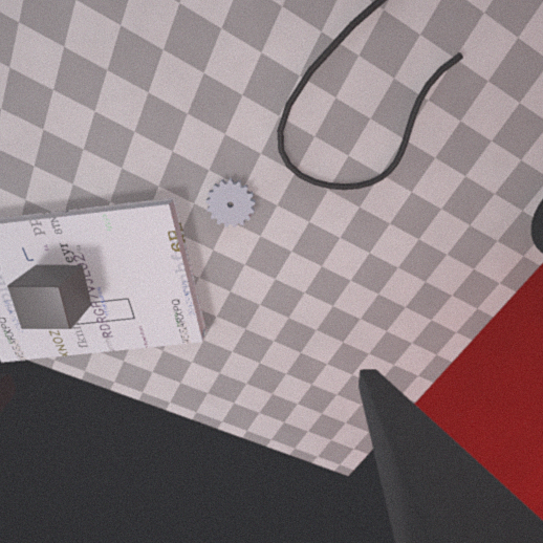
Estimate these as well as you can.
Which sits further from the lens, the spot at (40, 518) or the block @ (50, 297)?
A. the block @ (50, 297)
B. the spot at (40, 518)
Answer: B.
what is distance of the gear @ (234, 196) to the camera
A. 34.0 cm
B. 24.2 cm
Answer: A.
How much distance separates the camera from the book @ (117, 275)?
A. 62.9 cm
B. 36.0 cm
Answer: B.
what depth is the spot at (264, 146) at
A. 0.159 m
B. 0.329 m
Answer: B.
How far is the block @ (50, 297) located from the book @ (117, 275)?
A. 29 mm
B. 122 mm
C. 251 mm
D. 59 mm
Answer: D.
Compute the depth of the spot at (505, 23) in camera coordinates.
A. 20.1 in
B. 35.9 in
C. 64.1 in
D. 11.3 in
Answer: D.
